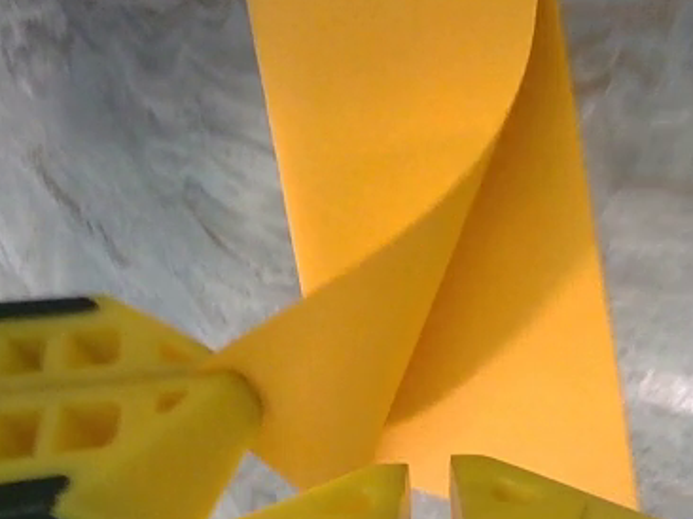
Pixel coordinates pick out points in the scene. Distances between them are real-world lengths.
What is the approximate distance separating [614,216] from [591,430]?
0.149 feet

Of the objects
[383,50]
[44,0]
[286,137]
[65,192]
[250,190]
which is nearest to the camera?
[383,50]

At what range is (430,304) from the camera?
0.521ft

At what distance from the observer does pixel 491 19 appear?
0.143m

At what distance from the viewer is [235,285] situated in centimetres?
25.6

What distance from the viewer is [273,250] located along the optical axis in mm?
231

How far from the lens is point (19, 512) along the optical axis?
0.410ft

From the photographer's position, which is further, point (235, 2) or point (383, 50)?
point (235, 2)

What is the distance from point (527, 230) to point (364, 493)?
8.0 cm

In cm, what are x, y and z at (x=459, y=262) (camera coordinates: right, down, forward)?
(2.5, 0.1, 16.2)

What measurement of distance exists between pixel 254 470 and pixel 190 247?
3.34 inches

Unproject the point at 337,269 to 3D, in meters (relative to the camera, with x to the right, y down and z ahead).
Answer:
(-0.002, 0.003, 0.205)

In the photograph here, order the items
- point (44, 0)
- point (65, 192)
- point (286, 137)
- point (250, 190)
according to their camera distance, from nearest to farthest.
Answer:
point (286, 137), point (250, 190), point (44, 0), point (65, 192)

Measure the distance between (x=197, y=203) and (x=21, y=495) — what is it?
0.149 m

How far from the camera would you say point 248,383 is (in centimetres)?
15.2

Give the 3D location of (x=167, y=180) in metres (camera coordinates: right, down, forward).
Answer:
(-0.065, -0.029, 0.280)

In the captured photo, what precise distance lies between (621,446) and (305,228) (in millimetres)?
107

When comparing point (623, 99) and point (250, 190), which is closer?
point (623, 99)

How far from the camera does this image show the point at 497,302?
158 millimetres

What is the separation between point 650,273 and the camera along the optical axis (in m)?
0.129

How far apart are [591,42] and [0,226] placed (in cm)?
44.9

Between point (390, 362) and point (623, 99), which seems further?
point (390, 362)

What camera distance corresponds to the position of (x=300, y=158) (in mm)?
207
